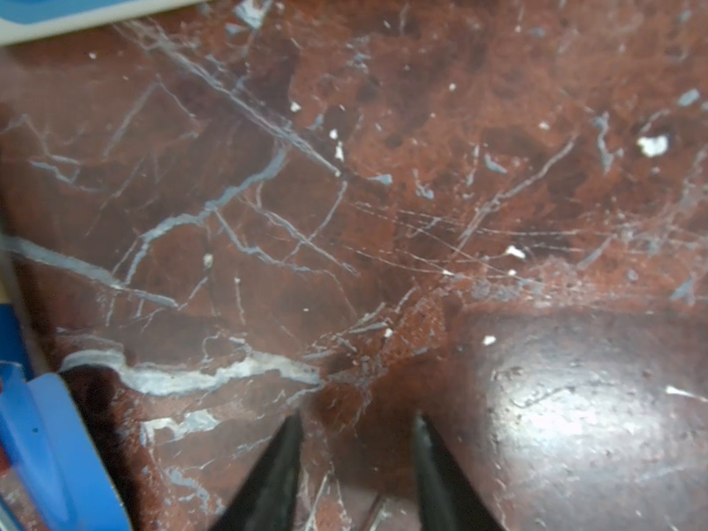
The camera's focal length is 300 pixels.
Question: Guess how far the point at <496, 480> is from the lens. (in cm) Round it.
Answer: It's roughly 9 cm from the lens.

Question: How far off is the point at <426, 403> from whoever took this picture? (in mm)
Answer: Looks like 96 mm.

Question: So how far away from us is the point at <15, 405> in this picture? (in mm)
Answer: The camera is 121 mm from the point at <15, 405>.

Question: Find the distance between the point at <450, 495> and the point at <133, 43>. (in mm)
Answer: Around 161 mm, point to point.

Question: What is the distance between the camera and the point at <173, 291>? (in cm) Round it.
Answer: Somewhere near 11 cm.

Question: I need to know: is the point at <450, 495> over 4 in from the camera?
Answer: no

